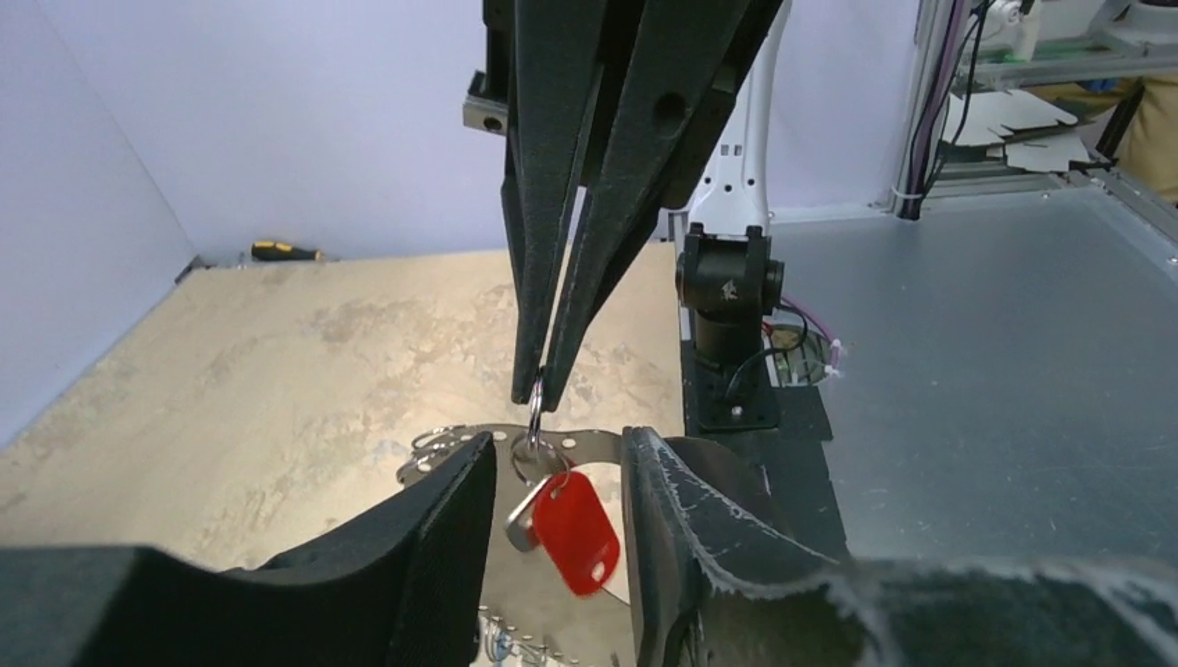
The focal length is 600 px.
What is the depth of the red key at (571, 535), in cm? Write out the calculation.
Physical size ≈ 2.1 cm
Opposite edges: (545, 549), (607, 518)
Size in the image = √((607 - 545)² + (549 - 518)²) = 69 px
Depth = focal length · physical size / size in the image = 600 · 2.1 / 69 = 18.3 cm
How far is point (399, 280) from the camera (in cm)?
79.7
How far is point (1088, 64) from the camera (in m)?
1.027
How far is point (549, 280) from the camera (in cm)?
14.7
